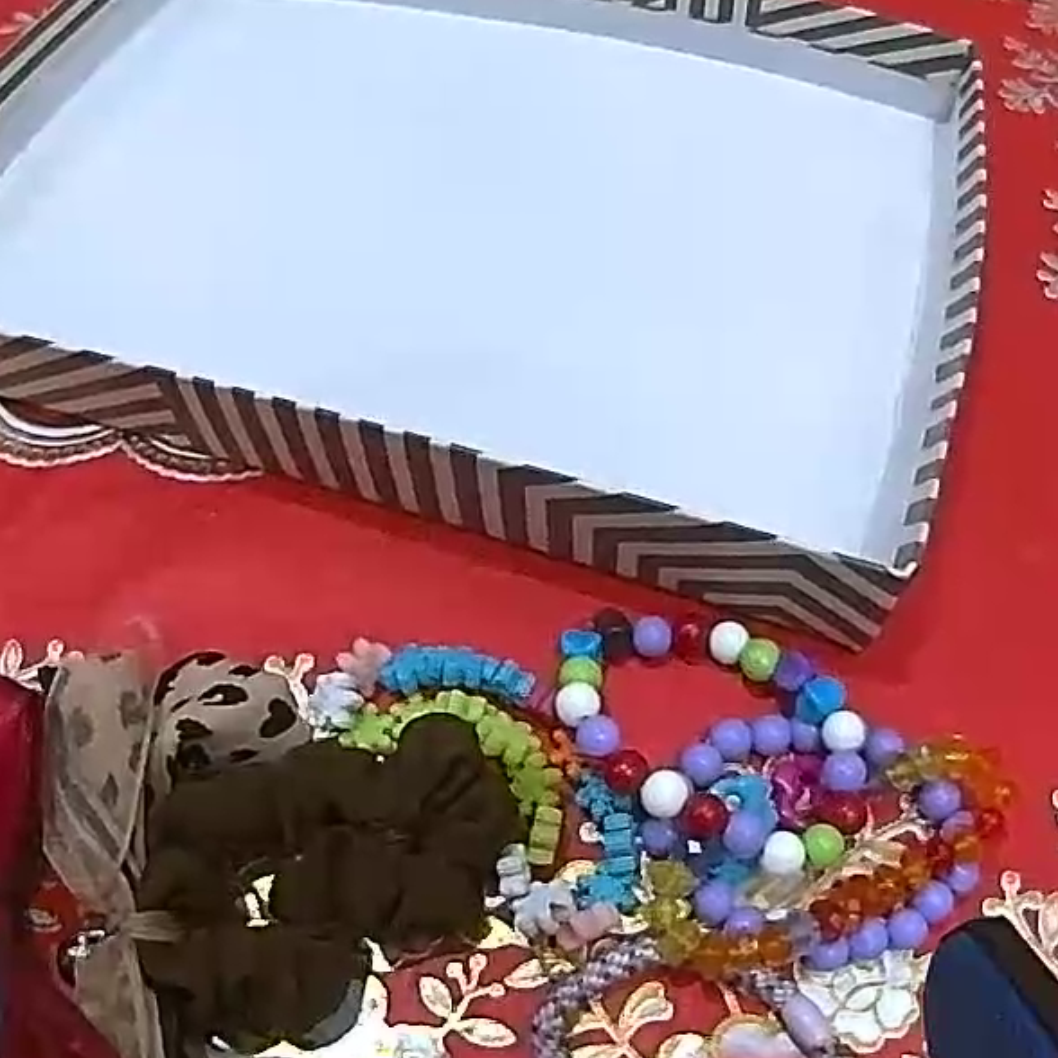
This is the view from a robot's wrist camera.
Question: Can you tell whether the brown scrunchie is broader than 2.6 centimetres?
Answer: yep

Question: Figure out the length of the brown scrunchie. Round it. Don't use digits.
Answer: seven centimetres

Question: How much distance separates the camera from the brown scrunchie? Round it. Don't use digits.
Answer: twenty-one centimetres

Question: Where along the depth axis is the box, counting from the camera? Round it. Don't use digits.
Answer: thirty-one centimetres

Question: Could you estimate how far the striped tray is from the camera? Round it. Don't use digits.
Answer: twenty-four centimetres

